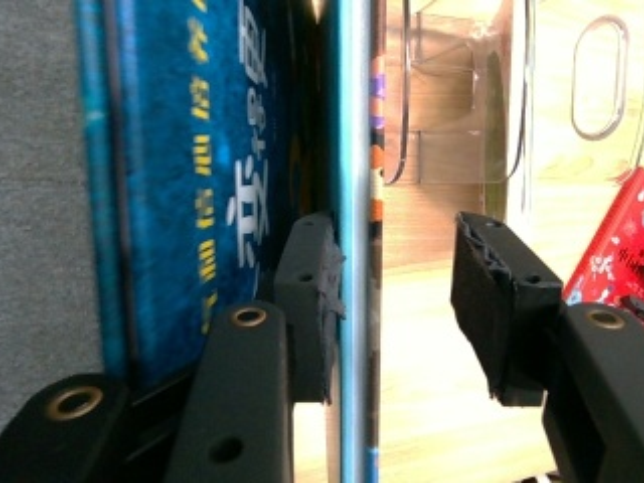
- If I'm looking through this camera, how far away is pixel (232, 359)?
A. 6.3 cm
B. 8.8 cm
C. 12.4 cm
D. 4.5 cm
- A.
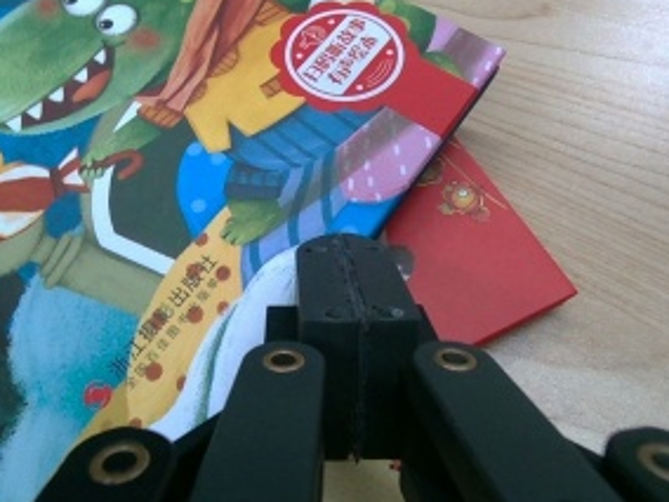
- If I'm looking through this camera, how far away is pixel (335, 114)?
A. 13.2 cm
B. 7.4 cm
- A.
